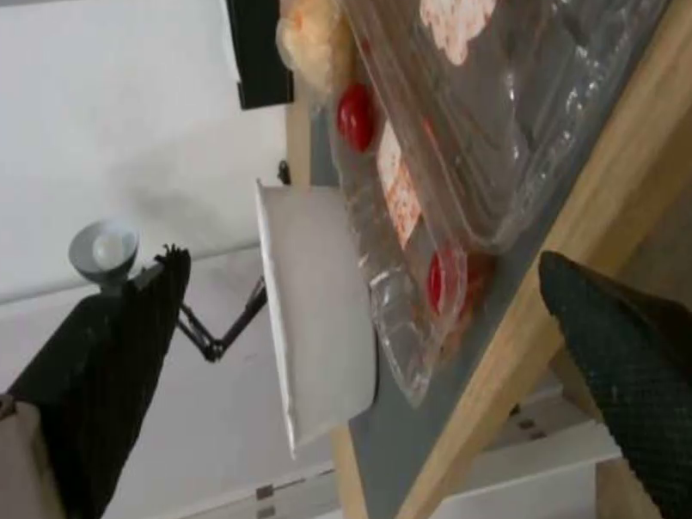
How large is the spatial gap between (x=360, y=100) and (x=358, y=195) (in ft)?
0.185

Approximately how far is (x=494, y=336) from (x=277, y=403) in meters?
1.092

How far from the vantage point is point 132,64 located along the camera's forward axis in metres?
0.779

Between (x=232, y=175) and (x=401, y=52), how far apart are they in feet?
2.682

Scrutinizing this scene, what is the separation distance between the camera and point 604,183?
0.449 ft

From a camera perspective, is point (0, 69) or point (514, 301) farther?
point (0, 69)

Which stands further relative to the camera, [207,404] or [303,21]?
[207,404]

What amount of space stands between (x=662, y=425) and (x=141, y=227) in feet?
3.597

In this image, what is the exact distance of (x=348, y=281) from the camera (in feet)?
1.279

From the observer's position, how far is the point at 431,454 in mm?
308

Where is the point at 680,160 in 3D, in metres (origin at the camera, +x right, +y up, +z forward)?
(0.096, 0.021, 0.123)

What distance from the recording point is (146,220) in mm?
1011

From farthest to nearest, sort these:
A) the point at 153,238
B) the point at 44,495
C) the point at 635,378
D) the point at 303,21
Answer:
1. the point at 153,238
2. the point at 303,21
3. the point at 635,378
4. the point at 44,495

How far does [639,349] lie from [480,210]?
122mm

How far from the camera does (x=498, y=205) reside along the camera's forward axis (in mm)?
192

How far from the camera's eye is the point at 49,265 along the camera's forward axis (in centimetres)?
100.1

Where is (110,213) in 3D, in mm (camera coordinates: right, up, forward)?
(-555, 81, 964)

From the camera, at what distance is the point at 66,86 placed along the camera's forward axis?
765mm

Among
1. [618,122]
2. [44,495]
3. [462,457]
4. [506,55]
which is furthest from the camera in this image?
[462,457]

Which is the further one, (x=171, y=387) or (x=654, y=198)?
(x=171, y=387)

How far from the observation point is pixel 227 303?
3.880 ft

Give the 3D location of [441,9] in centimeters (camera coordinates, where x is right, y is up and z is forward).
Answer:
(4.7, 9.3, 20.9)

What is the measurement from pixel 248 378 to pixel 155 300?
1.197 metres
